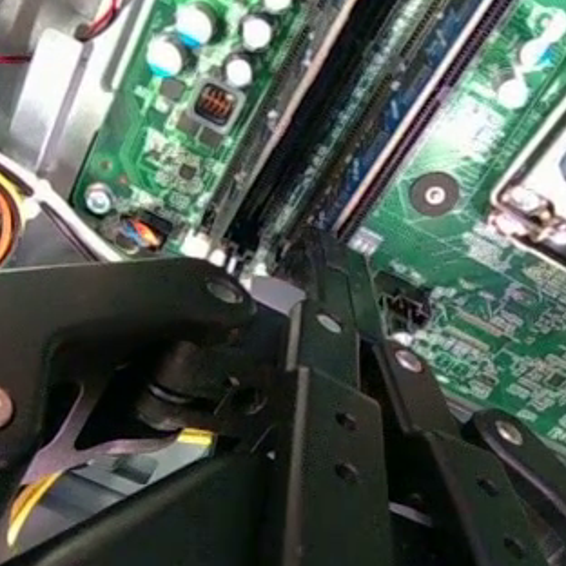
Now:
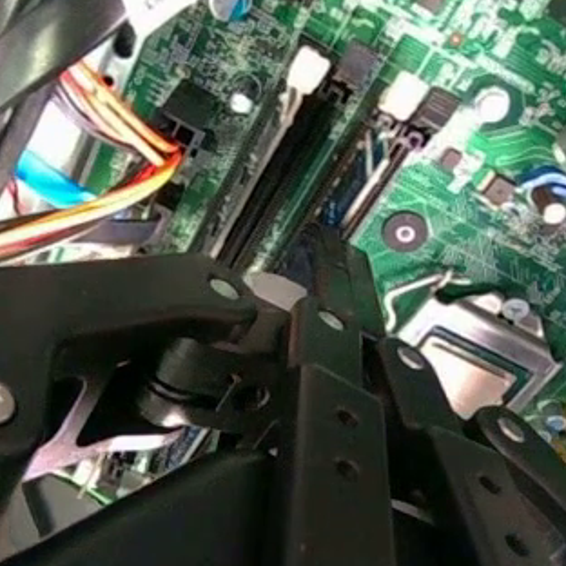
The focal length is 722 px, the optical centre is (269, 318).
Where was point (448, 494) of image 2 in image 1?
on the gripper
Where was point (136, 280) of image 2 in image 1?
on the gripper
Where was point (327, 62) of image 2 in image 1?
out of view
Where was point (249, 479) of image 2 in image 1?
on the gripper
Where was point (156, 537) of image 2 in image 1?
on the gripper
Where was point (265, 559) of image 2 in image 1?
on the gripper
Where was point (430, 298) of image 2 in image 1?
out of view
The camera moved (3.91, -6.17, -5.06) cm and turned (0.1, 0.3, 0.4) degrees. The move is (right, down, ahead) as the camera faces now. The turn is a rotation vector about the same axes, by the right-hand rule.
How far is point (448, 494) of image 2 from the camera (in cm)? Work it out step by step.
Match in image 1: it moves with the camera, so can't triangulate
Estimated depth: about 9.4 cm
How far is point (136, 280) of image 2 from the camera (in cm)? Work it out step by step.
Match in image 1: it moves with the camera, so can't triangulate
Estimated depth: about 11.1 cm
